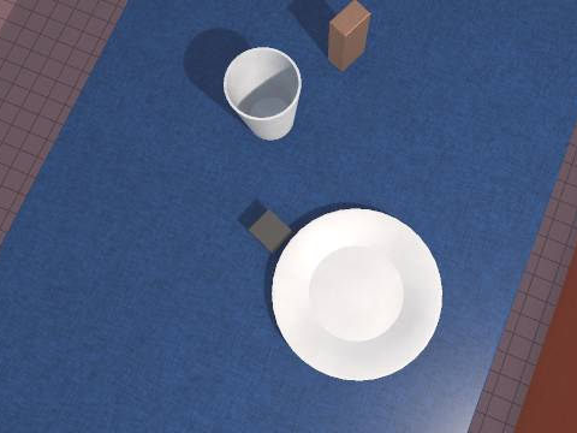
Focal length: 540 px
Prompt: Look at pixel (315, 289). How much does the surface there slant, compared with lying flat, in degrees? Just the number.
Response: 1

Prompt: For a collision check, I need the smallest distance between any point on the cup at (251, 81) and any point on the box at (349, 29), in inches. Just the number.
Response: 2.7

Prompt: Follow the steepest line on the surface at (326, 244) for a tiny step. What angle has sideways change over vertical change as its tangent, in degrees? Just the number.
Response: 69

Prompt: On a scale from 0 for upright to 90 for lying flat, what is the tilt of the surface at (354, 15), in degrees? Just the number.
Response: 90

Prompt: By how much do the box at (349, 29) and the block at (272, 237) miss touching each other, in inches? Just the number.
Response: 8.3

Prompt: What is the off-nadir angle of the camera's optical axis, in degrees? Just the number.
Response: 11

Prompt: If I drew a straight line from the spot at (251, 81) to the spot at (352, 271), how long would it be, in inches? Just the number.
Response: 10.4

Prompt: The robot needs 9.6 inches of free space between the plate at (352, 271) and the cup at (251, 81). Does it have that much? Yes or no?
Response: no

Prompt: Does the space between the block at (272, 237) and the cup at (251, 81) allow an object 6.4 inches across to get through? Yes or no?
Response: no

